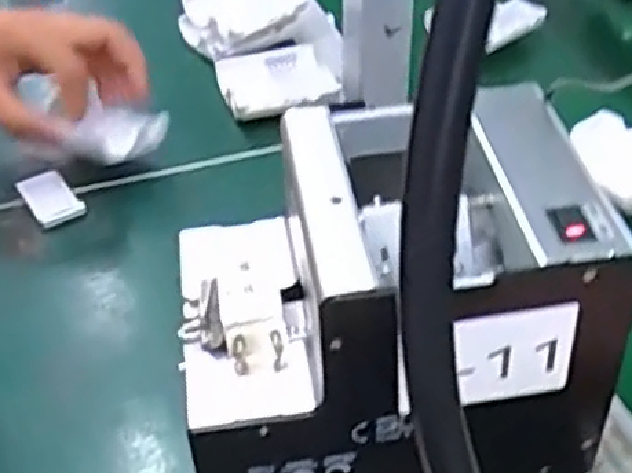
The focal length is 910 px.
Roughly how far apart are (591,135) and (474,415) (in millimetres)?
289

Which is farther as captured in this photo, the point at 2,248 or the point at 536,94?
the point at 2,248

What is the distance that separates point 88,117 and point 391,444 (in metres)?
0.318

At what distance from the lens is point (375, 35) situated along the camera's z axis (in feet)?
2.048

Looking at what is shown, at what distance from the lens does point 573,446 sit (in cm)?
40.9

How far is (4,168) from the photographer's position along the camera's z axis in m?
0.606

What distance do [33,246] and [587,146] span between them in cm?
36.3

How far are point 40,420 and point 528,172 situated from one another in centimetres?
27.8

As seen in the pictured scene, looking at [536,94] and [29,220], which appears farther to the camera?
[29,220]

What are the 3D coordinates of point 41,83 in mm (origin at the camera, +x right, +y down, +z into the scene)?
(-204, -115, 676)

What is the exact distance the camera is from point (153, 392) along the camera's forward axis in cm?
47.4

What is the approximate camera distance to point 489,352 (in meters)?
0.357

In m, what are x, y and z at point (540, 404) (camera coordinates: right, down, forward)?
(0.095, 0.071, 0.385)

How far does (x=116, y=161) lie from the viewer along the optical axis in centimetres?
58.2

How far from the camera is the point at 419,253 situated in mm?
102

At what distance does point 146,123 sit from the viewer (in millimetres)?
603

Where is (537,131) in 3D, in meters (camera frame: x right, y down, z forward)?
(0.097, -0.046, 0.394)

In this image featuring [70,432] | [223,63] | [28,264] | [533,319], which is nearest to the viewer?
[533,319]

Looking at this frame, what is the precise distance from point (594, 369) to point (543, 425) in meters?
0.038

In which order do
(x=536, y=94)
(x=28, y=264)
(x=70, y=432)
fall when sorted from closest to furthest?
(x=536, y=94) → (x=70, y=432) → (x=28, y=264)

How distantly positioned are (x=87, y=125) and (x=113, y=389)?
7.25 inches

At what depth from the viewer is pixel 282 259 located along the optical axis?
43.3 cm

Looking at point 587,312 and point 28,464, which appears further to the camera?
point 28,464
